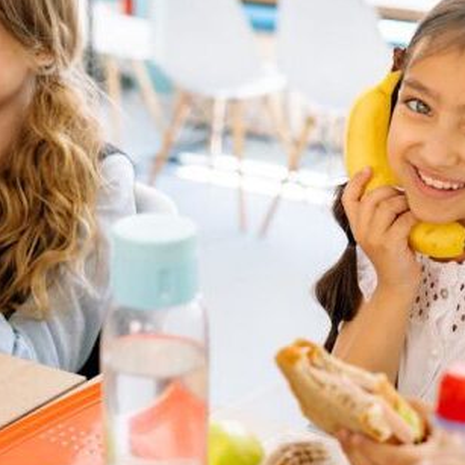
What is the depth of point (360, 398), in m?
0.891
